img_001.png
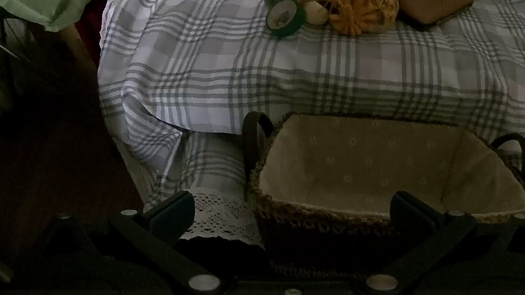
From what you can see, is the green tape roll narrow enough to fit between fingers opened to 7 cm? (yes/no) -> yes
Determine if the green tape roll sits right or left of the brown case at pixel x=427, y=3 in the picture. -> left
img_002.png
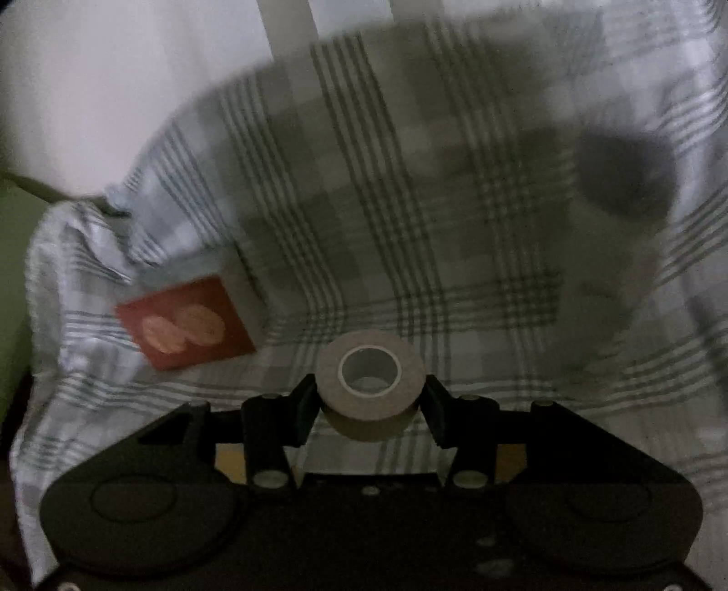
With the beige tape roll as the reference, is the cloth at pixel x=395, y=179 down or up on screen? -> up
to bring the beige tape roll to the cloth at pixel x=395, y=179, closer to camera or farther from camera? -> farther
